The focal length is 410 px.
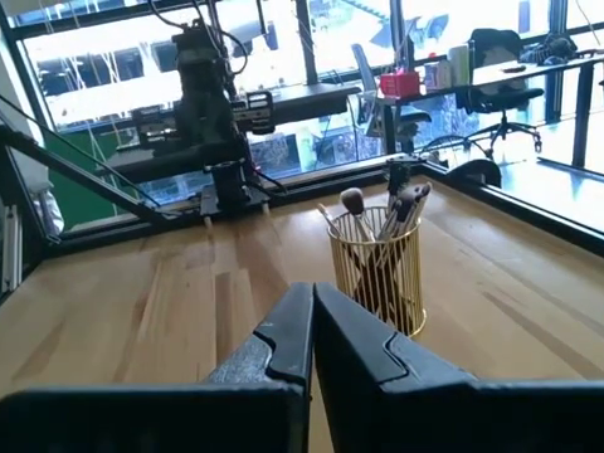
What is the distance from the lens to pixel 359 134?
3441 millimetres

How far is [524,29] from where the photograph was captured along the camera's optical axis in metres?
3.34

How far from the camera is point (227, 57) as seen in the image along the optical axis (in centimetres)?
58.1

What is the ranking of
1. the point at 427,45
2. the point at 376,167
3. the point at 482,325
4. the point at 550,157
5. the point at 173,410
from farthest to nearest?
the point at 550,157 → the point at 427,45 → the point at 376,167 → the point at 482,325 → the point at 173,410

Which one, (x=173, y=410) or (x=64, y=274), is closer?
(x=173, y=410)

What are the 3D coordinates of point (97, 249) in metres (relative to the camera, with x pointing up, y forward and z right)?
(-0.042, 0.710, -0.368)

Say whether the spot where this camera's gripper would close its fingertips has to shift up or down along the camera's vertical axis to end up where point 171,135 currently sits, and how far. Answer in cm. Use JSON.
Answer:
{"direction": "up", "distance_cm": 13.8}

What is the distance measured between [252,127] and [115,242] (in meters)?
0.37

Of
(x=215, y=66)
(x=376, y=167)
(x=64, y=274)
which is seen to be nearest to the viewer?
(x=215, y=66)

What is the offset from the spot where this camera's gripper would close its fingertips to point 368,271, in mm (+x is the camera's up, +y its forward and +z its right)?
(-18, 234, 50)

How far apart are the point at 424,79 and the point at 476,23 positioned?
2.665 feet

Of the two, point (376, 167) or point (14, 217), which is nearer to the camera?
point (14, 217)

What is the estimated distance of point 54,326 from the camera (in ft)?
1.57

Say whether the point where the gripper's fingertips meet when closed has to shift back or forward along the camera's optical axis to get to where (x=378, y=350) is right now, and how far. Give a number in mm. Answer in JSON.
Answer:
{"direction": "back", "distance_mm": 41}

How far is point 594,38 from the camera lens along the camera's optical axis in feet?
10.99

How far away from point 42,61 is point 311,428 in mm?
3254

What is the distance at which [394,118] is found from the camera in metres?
3.37

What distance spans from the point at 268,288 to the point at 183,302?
106 mm

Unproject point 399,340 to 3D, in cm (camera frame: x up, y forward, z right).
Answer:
(-2.0, 7.2, 1.7)

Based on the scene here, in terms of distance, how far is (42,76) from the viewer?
106.33 inches

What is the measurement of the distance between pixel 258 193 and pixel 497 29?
10.440ft

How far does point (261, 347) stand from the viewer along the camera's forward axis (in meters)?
0.07

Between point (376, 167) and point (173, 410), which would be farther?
point (376, 167)

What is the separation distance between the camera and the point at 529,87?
11.915ft

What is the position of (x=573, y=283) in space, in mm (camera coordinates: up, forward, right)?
(-55, 400, 257)

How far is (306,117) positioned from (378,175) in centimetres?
50.7

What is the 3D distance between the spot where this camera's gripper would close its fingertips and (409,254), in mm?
251
